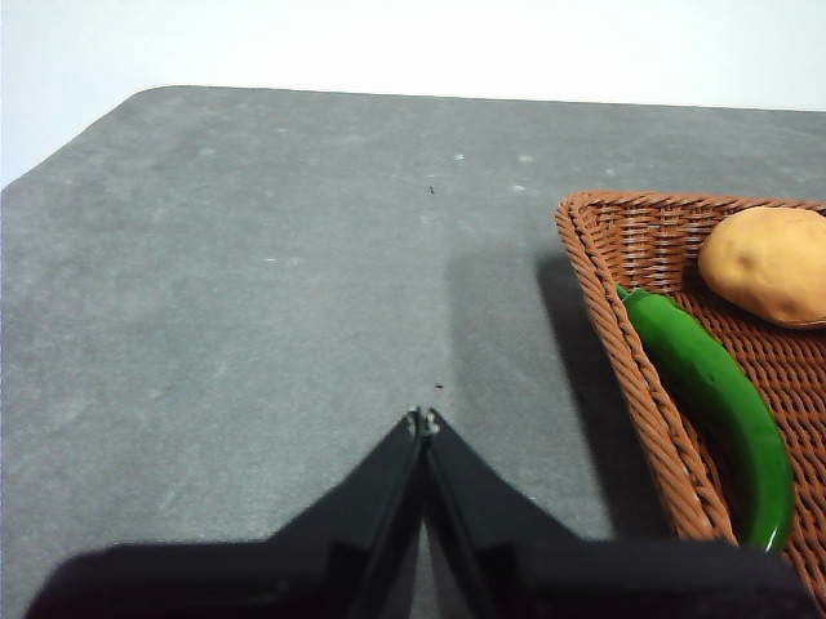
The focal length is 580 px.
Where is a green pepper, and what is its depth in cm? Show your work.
Pixel: (718, 393)
Opposite edges: (667, 297), (787, 542)
Span in the image = √((787 - 667)² + (542 - 297)²) = 273 px
Actual span ≈ 12.6 cm
Distance = focal length · actual span / span in the image = 580 · 12.6 / 273 = 26.8 cm
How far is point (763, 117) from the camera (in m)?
0.714
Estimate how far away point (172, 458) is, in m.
0.260
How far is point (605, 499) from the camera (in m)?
0.254
